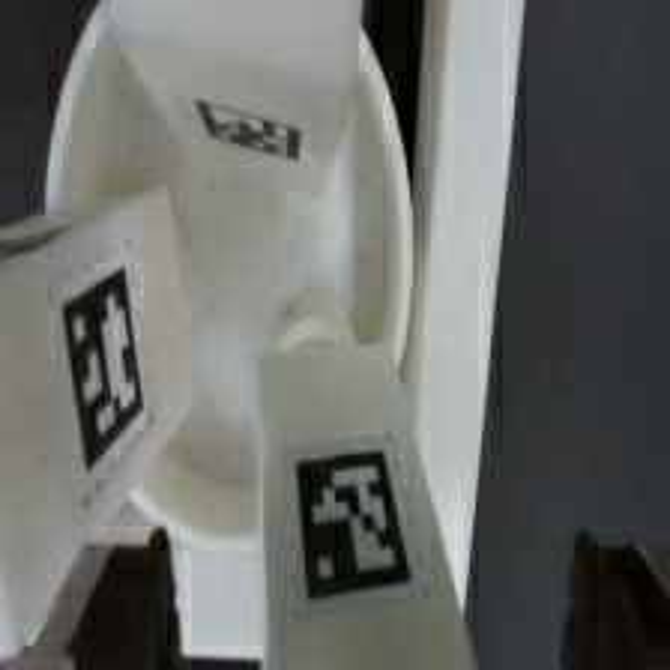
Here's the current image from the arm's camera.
pixel 626,76 vs pixel 363,542 nearer: pixel 363,542
pixel 638,438 vs pixel 360,578 nearer: pixel 360,578
pixel 512,372 vs pixel 417,536 nearer: pixel 417,536
est. distance pixel 363,542 to pixel 512,372 (centimeters): 10.3
